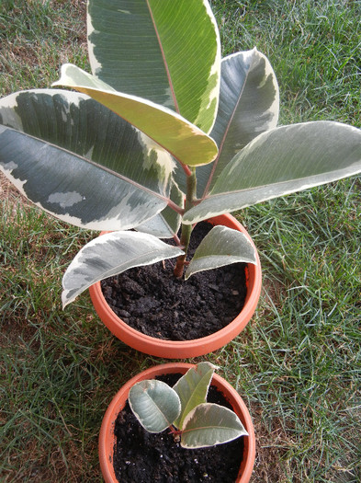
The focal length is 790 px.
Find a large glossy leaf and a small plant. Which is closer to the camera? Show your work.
Large glossy leaf: pixel (147, 117), depth ≈ 75.8 cm
Small plant: pixel (185, 409), depth ≈ 98.9 cm
Depths: 75.8 < 98.9
Closer: large glossy leaf
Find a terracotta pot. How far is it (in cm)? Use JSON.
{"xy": [185, 345], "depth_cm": 100.3}
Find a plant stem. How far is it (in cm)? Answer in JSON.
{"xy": [186, 226], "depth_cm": 98.8}
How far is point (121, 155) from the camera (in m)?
0.900
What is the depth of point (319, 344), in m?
1.236
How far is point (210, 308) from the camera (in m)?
1.084
